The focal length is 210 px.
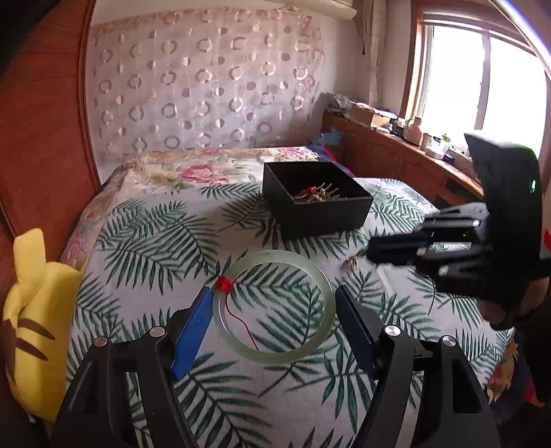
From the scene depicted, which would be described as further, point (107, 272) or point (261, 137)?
point (261, 137)

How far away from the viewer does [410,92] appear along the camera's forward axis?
4.376 ft

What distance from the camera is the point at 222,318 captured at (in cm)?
11.0

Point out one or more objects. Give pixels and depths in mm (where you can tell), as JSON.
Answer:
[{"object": "bed", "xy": [165, 241], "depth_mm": 249}, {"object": "black open box", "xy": [317, 203], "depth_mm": 245}, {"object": "jade bangle", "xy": [272, 307]}, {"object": "small gold trinket", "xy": [352, 261], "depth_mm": 251}, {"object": "yellow plush toy", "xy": [34, 310]}]

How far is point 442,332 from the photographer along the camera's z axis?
0.171 m

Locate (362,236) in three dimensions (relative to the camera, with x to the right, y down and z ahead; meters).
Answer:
(0.128, 0.003, 0.293)

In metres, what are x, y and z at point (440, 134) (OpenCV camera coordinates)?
(1.332, -0.810, 1.174)

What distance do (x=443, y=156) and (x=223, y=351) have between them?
1745mm

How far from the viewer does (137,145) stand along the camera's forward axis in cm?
158.3

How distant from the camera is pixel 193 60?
4.211ft

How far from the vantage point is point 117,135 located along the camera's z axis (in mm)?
1429

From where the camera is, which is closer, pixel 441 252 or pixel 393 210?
pixel 441 252

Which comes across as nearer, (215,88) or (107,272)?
(107,272)

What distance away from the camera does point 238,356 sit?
6.11 inches

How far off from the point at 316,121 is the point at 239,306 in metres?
2.319

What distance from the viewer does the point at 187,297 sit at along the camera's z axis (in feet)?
0.632

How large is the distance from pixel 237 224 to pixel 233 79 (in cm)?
190.9

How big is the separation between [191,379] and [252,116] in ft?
6.994
